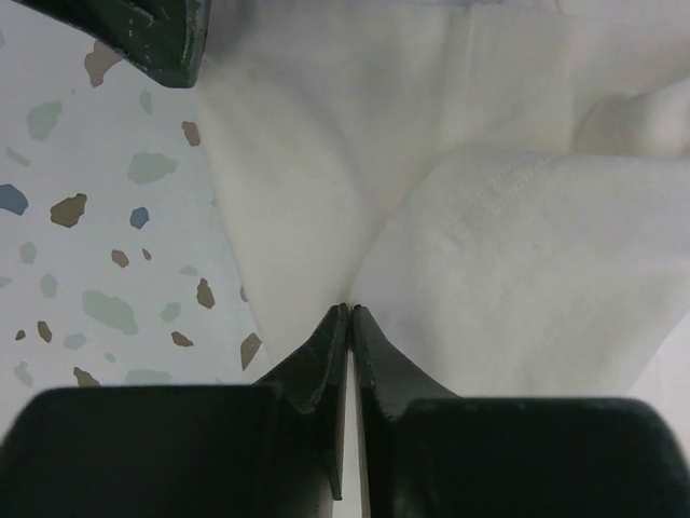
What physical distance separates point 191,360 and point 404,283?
0.10m

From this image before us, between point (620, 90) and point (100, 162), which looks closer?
point (620, 90)

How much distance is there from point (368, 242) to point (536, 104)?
0.258 feet

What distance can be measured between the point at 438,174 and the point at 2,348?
0.21 m

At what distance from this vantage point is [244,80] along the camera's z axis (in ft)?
0.51

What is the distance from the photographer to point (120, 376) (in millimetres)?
195

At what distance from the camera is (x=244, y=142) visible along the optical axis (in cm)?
16.0

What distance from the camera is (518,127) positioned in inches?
6.03

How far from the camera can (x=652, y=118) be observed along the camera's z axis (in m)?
0.14

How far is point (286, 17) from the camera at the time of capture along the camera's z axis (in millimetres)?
152

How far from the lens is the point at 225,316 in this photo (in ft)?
0.61

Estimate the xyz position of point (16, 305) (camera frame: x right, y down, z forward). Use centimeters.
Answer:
(-15.3, 1.8, 19.0)

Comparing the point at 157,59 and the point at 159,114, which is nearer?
the point at 157,59

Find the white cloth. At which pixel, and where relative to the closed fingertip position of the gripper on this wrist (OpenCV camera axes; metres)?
(518, 270), offset (0.061, -0.016, 0.003)

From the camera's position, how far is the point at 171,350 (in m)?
0.19

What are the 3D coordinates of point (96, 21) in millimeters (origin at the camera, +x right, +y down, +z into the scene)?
(-67, -63, 109)

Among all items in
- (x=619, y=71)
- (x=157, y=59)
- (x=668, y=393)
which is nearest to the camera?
(x=157, y=59)

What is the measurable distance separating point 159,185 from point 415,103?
107mm
